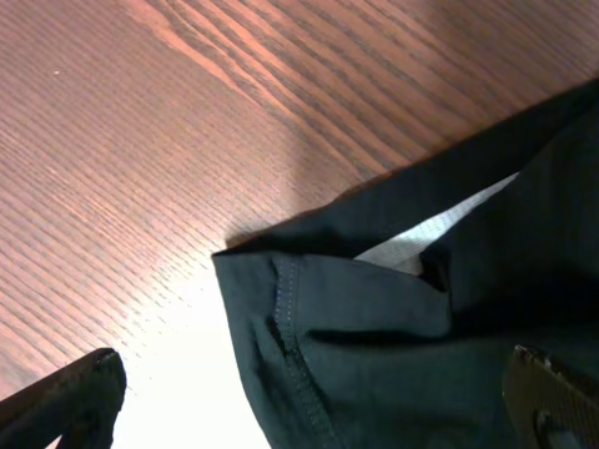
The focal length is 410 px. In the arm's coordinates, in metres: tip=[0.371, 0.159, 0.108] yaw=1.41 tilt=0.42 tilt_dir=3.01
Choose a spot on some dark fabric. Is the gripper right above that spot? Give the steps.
Dark fabric: pixel (568, 272)
Where the gripper would land: (316, 282)
Offset right in the image ≈ 0.130 m
Offset up in the image ≈ 0.007 m
Image right, in the arm's axes = (cos(yaw), sin(yaw)) = (cos(1.41), sin(1.41)) = (0.160, 0.987)
Image up, in the arm's axes = (-sin(yaw), cos(yaw)) = (-0.987, 0.160)
Move = offset right × image right + offset up × image up = 0.130 × (0.160, 0.987) + 0.007 × (-0.987, 0.160) = (0.014, 0.129) m
Target = tip + move = (0.371, 0.159) + (0.014, 0.129) = (0.385, 0.288) m
Length of the move = √(0.014² + 0.129²) = 0.130 m
Lined up (within 0.02 m)? 0.130 ≥ 0.02, so no
